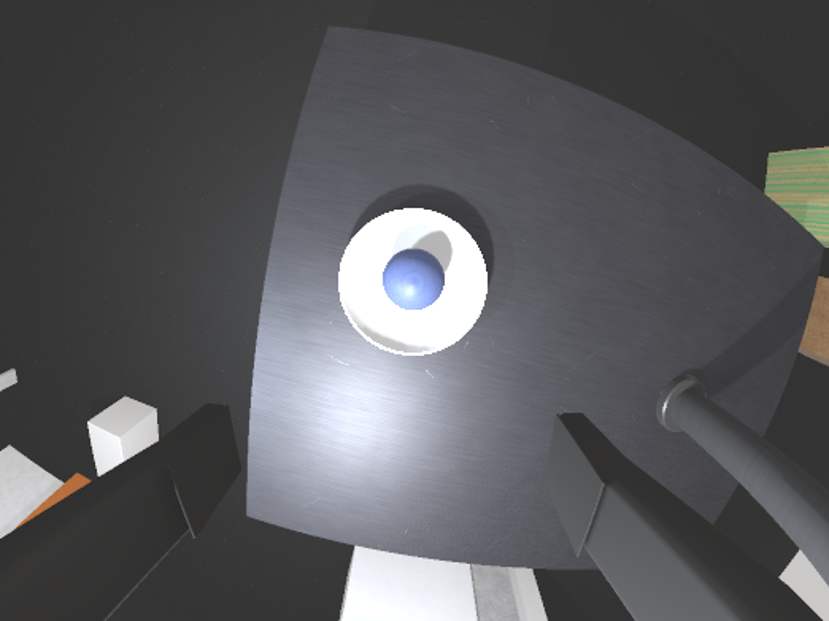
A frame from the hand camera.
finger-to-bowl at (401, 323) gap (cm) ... 35.1
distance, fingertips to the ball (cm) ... 28.5
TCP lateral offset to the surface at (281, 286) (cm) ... left 15.9
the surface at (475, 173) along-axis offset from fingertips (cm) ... 35.5
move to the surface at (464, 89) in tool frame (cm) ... right 6.1, then up 23.3, then forward 35.5
